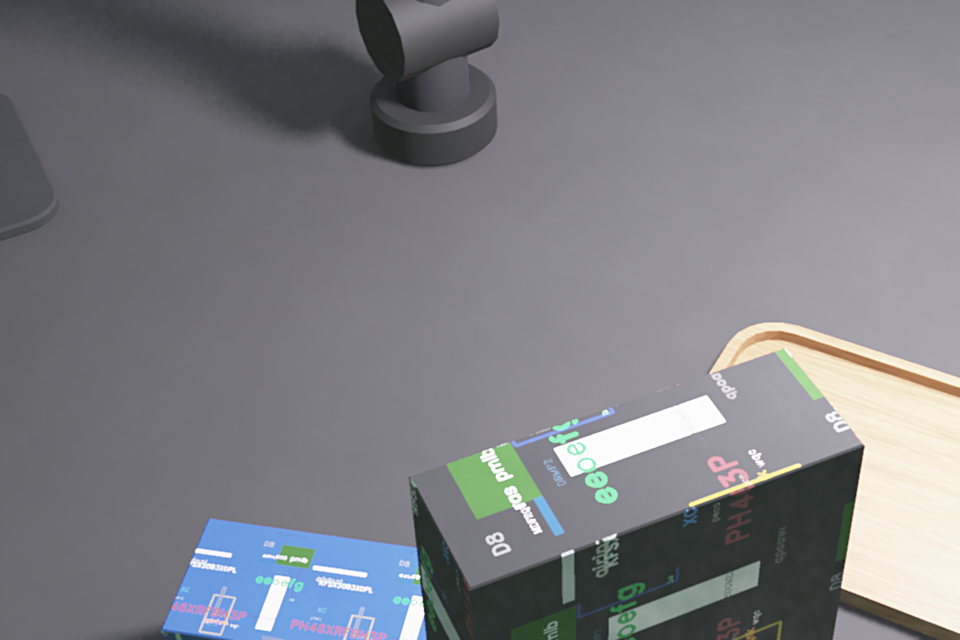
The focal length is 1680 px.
**In this picture, how far from the camera is the spot at <740, 566>?
1: 68.4 cm
2: 145.5 cm**
1

**What distance separates the spot at <25, 609> from the camera?
1: 760.5 cm
2: 89.7 cm
3: 182.9 cm
4: 372.9 cm**
2

**closest to cam between the spot at <487, 104> and the spot at <561, 471>?
1: the spot at <561, 471>
2: the spot at <487, 104>**
1

**Checking: how far is the spot at <429, 428> from the spot at <487, 104>?
1: 12.7 cm
2: 27.8 cm**
2

**Depth estimate for the spot at <429, 428>, please.
1: 139.8 cm
2: 98.1 cm**
2

